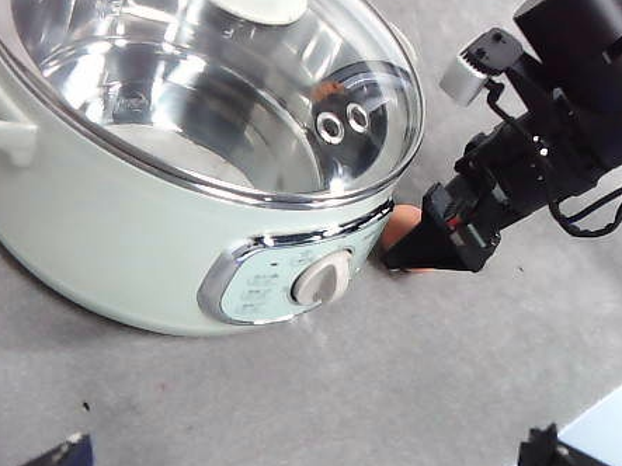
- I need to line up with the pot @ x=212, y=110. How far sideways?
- About 6.8 cm left.
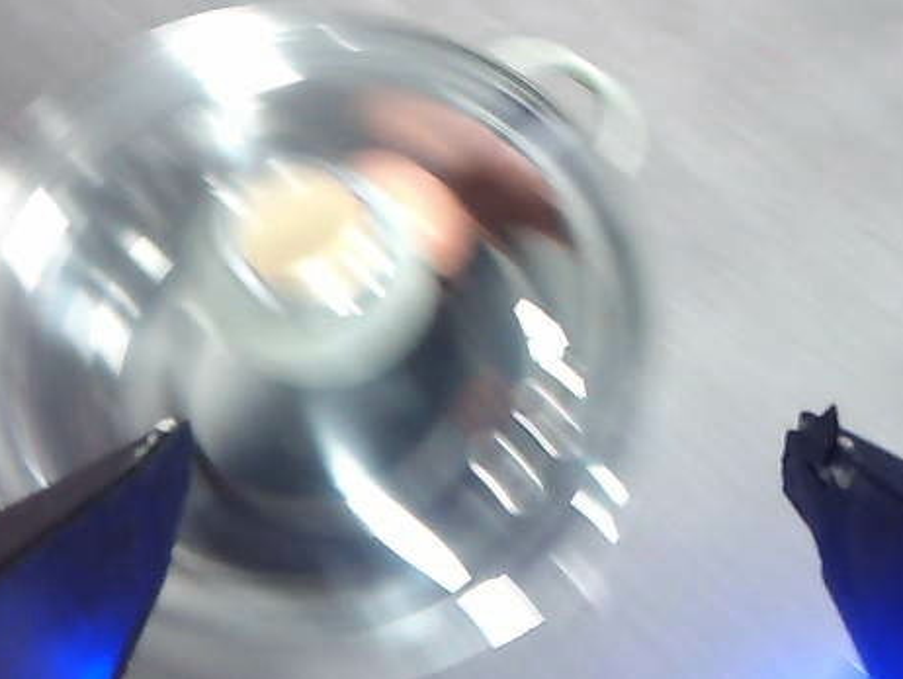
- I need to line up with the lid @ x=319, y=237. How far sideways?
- About 5.2 cm left.
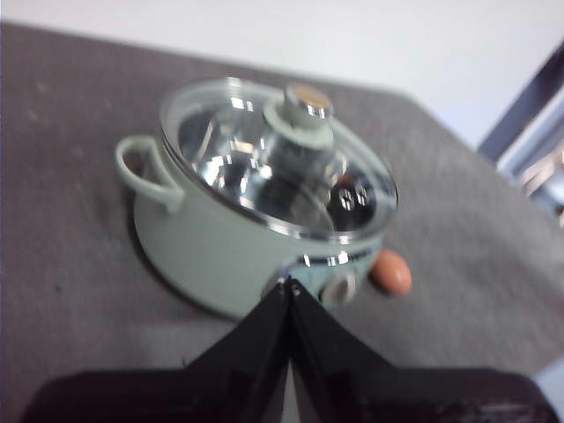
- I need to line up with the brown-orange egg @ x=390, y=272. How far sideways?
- About 12.4 cm right.
